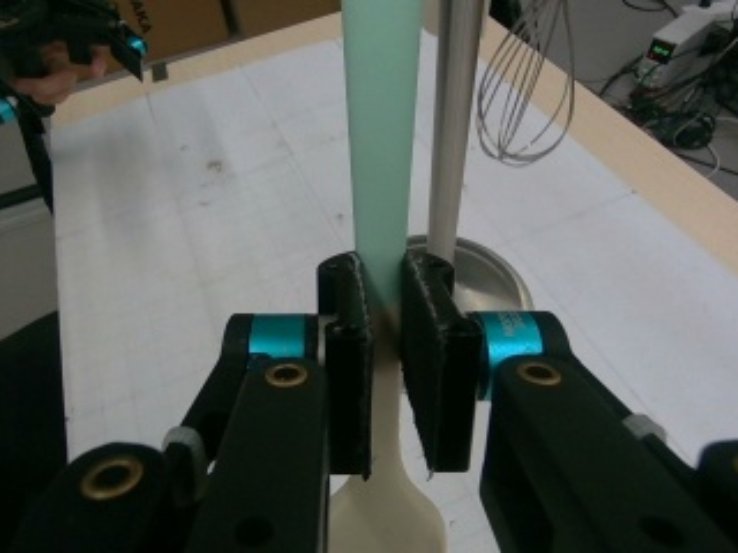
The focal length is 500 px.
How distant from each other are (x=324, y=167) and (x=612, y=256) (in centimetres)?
27.1

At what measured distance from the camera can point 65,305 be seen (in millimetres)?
413

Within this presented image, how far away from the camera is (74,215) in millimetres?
479

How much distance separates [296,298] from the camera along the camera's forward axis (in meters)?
0.406

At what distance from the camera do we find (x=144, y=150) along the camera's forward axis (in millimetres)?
534

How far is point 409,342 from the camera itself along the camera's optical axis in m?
0.092

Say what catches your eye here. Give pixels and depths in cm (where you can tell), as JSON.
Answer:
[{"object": "wire whisk", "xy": [526, 79]}, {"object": "handle", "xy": [383, 139], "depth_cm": 8.3}]

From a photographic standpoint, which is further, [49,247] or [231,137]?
[49,247]

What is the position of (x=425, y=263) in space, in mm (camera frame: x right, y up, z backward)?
(10, 2, -91)

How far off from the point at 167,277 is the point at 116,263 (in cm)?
5.6

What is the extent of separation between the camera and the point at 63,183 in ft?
1.667

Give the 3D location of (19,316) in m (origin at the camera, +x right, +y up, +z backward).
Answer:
(-0.878, -0.102, -1.189)

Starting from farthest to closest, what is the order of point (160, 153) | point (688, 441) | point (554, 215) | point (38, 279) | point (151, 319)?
1. point (38, 279)
2. point (160, 153)
3. point (554, 215)
4. point (151, 319)
5. point (688, 441)

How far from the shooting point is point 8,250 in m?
1.315

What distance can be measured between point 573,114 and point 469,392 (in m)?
0.545

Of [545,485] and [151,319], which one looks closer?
[545,485]

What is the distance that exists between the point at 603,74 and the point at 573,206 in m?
1.461

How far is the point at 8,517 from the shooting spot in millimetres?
420
